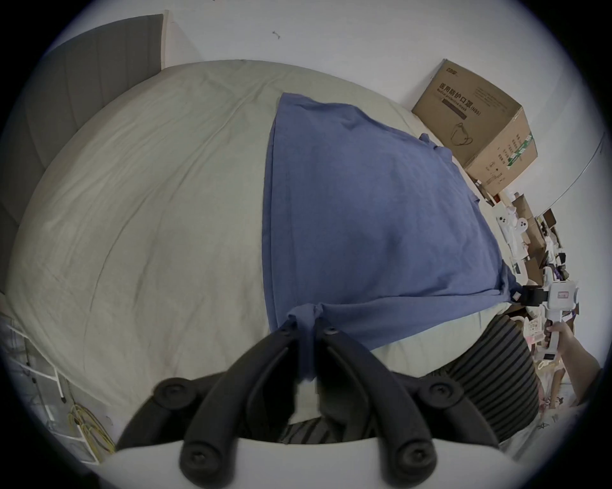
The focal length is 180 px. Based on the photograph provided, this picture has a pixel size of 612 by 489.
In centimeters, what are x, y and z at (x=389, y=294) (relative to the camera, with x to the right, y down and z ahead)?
(7.9, 4.7, 15.8)

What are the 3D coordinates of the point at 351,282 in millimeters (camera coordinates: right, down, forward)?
(39, 32, 155)

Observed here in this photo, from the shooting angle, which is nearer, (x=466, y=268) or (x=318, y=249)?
(x=318, y=249)

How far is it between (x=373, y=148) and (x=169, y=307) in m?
0.356

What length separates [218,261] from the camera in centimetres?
13.3

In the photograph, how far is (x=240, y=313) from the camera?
122mm

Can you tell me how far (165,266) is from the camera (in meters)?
0.117

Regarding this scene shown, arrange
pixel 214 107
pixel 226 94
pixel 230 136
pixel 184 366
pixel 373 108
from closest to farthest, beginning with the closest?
pixel 184 366
pixel 230 136
pixel 214 107
pixel 226 94
pixel 373 108

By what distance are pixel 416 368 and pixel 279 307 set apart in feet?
0.516

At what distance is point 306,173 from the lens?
0.201 metres

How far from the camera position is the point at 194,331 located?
10.5 centimetres

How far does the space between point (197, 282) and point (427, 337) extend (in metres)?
0.233

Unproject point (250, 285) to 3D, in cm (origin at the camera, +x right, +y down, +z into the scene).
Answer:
(-4.3, 3.1, 13.3)

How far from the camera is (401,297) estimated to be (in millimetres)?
157

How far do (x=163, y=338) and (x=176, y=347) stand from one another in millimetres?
11

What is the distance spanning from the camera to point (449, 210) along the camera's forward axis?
265 millimetres

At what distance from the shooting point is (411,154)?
32.5 centimetres

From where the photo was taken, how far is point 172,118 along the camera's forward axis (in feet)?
0.645

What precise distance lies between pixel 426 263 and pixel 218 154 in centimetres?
28.1

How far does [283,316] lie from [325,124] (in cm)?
30.2

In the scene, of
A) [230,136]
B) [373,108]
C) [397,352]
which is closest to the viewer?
[397,352]

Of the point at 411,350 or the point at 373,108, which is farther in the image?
the point at 373,108

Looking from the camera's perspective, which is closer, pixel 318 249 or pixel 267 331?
pixel 267 331
